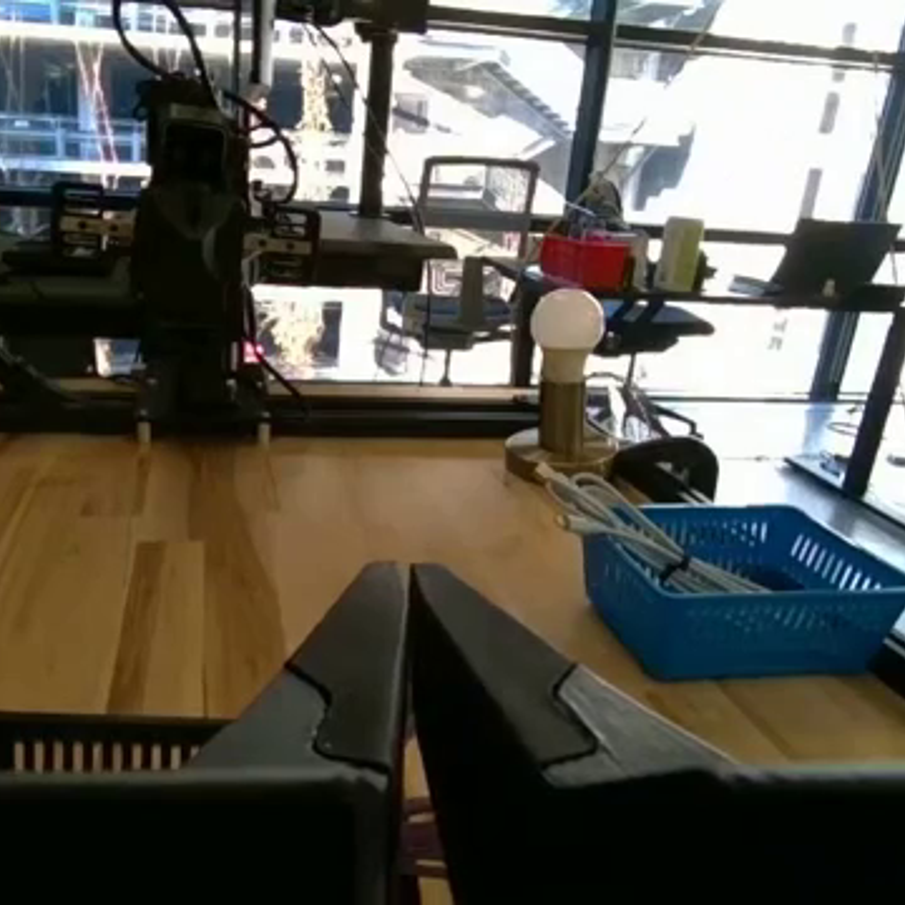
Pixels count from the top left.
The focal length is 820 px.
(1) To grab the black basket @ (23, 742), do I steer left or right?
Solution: left
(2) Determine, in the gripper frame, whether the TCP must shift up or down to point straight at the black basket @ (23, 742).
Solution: down
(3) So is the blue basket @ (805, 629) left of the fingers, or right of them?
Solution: right
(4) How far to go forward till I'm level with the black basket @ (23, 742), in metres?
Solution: approximately 0.136 metres
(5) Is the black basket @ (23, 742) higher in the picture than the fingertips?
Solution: no
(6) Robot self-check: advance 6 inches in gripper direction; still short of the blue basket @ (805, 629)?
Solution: yes
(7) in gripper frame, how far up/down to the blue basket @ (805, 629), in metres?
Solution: 0.180 metres down
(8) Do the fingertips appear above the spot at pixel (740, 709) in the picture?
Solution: yes
